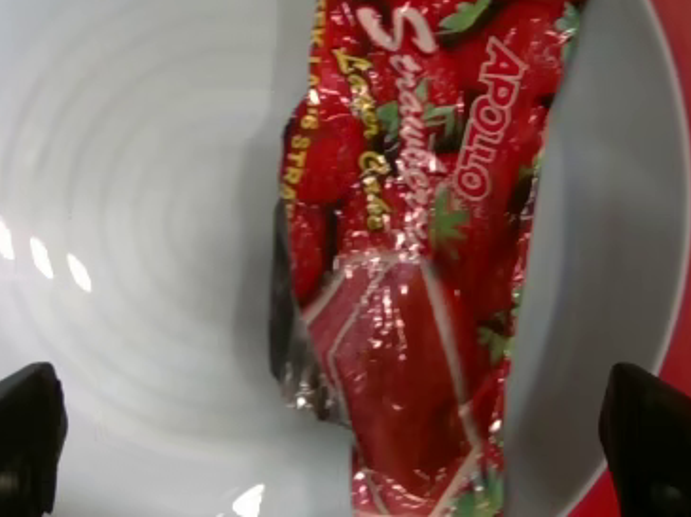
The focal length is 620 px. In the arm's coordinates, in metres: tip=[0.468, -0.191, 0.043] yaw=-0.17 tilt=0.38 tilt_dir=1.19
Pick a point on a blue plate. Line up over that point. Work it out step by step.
Blue plate: pixel (74, 120)
Going straight down, the gripper lands at: (322, 340)
Gap right in the image ≈ -0.051 m
Gap up in the image ≈ 0.043 m
Image right, in the arm's axes = (cos(yaw), sin(yaw)) = (cos(-0.17), sin(-0.17)) = (0.986, -0.169)
Image up, in the arm's axes = (-sin(yaw), cos(yaw)) = (0.169, 0.986)
Move = gap right × image right + gap up × image up = -0.051 × (0.986, -0.169) + 0.043 × (0.169, 0.986) = (-0.043, 0.051) m
New position = tip + move = (0.468, -0.191) + (-0.043, 0.051) = (0.425, -0.140) m
Distance to move = √((-0.043)² + 0.051²) = 0.067 m
Lined up already (within 0.02 m)? 0.067 ≥ 0.02, so no
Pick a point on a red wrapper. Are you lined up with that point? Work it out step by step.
Red wrapper: pixel (423, 235)
Going straight down, the gripper lands at: (322, 340)
Gap right in the image ≈ 0.021 m
Gap up in the image ≈ 0.021 m
Image right, in the arm's axes = (cos(yaw), sin(yaw)) = (cos(-0.17), sin(-0.17)) = (0.986, -0.169)
Image up, in the arm's axes = (-sin(yaw), cos(yaw)) = (0.169, 0.986)
Move = gap right × image right + gap up × image up = 0.021 × (0.986, -0.169) + 0.021 × (0.169, 0.986) = (0.024, 0.017) m
New position = tip + move = (0.468, -0.191) + (0.024, 0.017) = (0.492, -0.174) m
Distance to move = √(0.024² + 0.017²) = 0.029 m
Lined up (within 0.02 m)? 0.029 ≥ 0.02, so no
